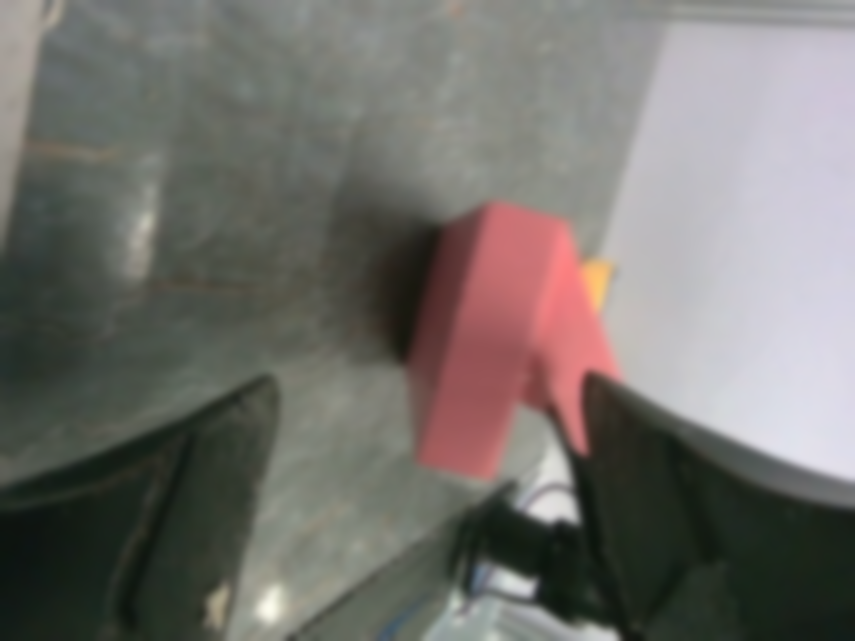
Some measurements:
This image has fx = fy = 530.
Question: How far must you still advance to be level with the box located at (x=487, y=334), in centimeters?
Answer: Approx. 1.3 centimetres.

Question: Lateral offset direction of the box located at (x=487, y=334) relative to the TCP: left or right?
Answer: Pretty sure it's right.

